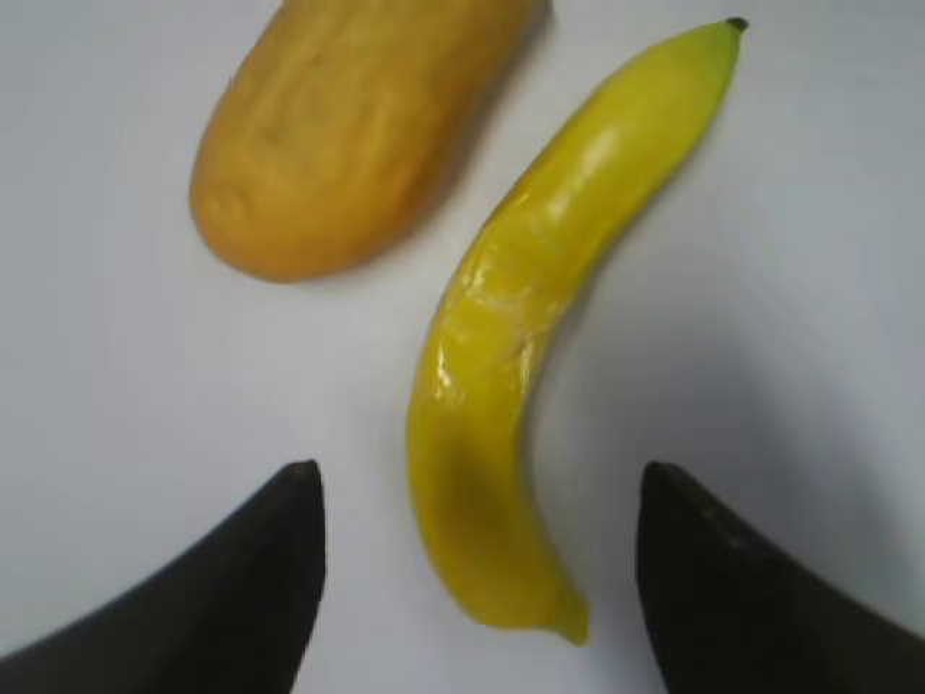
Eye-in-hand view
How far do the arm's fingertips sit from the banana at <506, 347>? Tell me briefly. Approximately 6.6 cm.
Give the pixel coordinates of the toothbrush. I can't see the toothbrush here.
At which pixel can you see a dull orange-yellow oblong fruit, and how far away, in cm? <347, 130>, 16.1 cm
